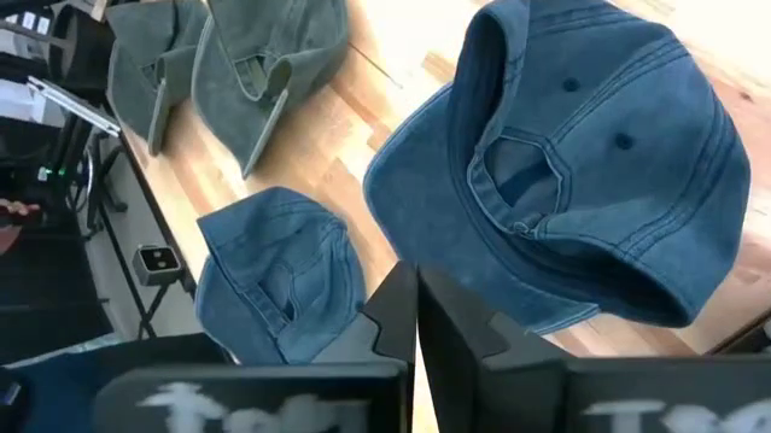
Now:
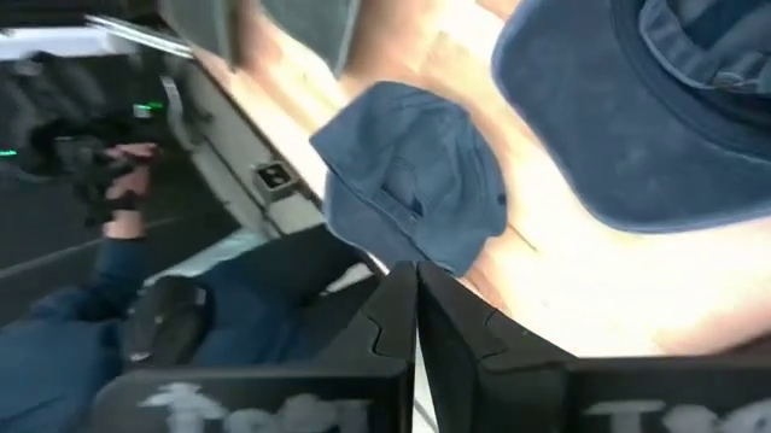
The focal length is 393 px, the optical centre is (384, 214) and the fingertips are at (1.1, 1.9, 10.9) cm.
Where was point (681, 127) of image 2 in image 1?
[494, 260]
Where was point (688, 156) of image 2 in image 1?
[497, 283]
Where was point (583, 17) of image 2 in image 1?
[431, 165]
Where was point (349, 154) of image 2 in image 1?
[233, 243]
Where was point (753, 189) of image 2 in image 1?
[535, 313]
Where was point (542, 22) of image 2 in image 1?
[400, 160]
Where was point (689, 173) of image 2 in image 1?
[498, 296]
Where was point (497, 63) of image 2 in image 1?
[368, 187]
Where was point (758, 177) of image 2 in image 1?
[538, 304]
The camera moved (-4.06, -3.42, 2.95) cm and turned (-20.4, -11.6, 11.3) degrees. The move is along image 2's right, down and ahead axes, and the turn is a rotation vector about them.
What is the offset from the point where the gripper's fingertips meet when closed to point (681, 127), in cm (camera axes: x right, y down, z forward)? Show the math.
In image 1: (494, 260)
Lens distortion: small
Corrected for the turn = (494, 260) rotated by (20.4, 11.6, -11.3) degrees = (585, 82)
Shift in x = 585 − 681 = -96 px
Pixels from centre = 585 − 384 = 201 px
Depth = (focal length × move right − pixels from centre × move ahead) / shift = (393 × (-4.06) − 201 × 2.95) / (-96) = (-1595.58 − 592.95) / (-96) = -2188.53 / (-96) = 22.8 cm
Right of the camera ≈ 17.5 cm
Down from the camera ≈ -5.1 cm
From the fingertips = (right, down, depth) − fingertips = (17.5, -5.1, 22.8) − (1.1, 1.9, 10.9) = (16.4, -7.0, 11.9) cm
Between the fingers? no
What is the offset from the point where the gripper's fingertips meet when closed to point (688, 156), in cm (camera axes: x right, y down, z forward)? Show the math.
In image 1: (497, 283)
Lens distortion: small
Corrected for the turn = (497, 283) rotated by (20.4, 11.6, -11.3) degrees = (590, 107)
Shift in x = 590 − 688 = -98 px
Pixels from centre = 590 − 384 = 206 px
Depth = (focal length × move right − pixels from centre × move ahead) / shift = (393 × (-4.06) − 206 × 2.95) / (-98) = (-1595.58 − 607.7) / (-98) = -2203.28 / (-98) = 22.5 cm
Right of the camera ≈ 17.7 cm
Down from the camera ≈ -3.4 cm
From the fingertips = (right, down, depth) − fingertips = (17.7, -3.4, 22.5) − (1.1, 1.9, 10.9) = (16.6, -5.3, 11.6) cm
Between the fingers? no
